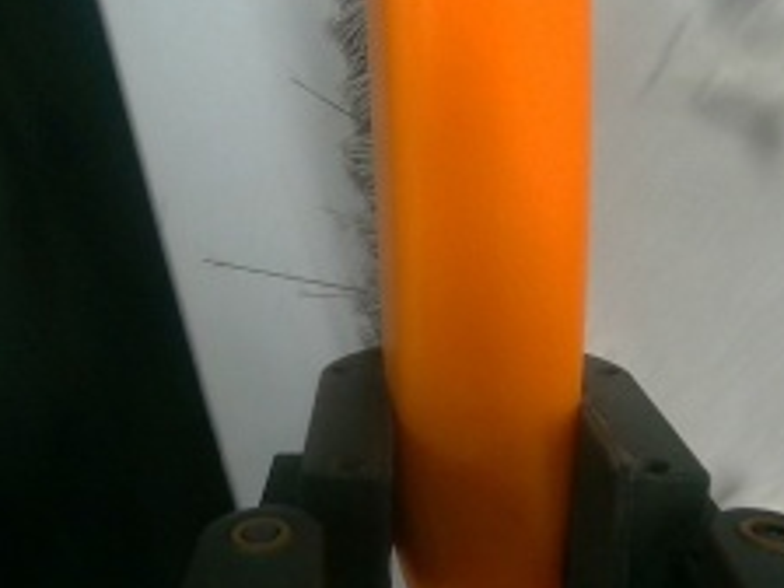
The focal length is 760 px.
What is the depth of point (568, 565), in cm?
9.2
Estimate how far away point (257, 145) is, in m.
0.197
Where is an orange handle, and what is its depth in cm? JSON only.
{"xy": [477, 12], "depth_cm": 7.6}
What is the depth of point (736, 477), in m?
0.171
